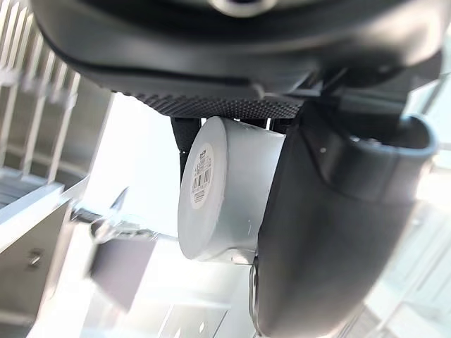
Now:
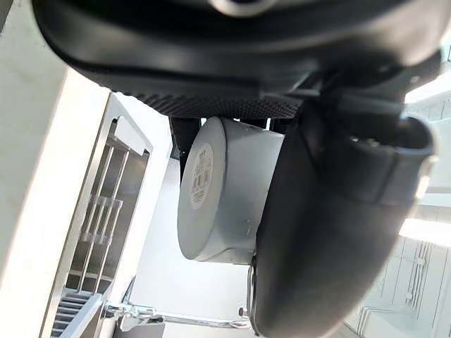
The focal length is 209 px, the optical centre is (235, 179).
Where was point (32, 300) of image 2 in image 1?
out of view
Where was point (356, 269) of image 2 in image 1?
on the gripper
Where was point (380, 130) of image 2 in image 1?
on the gripper
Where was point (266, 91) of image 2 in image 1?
on the gripper
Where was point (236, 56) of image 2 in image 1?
on the gripper
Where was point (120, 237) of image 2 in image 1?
[95, 125]
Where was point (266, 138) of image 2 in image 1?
moved
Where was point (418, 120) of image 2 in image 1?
on the gripper
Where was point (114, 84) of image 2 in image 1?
on the gripper
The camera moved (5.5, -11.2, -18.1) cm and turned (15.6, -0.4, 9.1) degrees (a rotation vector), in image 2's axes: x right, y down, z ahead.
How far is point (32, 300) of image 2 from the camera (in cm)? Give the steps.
In image 1: out of view, so can't triangulate
Depth ≈ 19.9 cm
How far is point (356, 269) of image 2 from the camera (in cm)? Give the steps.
In image 1: it moves with the camera, so can't triangulate
Depth ≈ 5.3 cm
